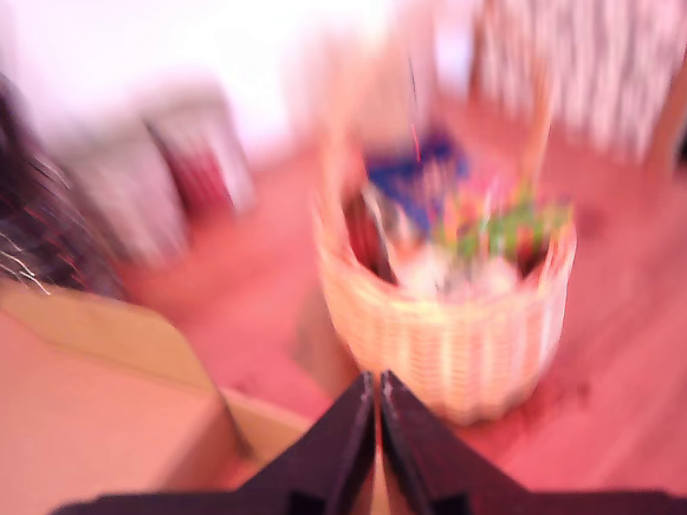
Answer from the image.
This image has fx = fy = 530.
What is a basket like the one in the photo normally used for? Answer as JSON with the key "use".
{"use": "holding and carrying items"}
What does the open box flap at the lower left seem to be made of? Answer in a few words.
Cardboard
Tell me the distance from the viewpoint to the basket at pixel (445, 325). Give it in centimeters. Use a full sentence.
The range from the camera to the basket at pixel (445, 325) is 35.9 centimetres.
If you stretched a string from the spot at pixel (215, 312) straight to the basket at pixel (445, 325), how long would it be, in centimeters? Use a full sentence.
From the spot at pixel (215, 312) to the basket at pixel (445, 325) it is 29.8 centimetres.
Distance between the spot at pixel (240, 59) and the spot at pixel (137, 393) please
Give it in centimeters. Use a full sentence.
The segment joining the spot at pixel (240, 59) and the spot at pixel (137, 393) has a length of 45.6 centimetres.
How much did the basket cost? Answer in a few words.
Can't tell from the photo
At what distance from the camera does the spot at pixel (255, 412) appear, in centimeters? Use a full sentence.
From the viewpoint of this photo, the spot at pixel (255, 412) is 37.8 centimetres away.
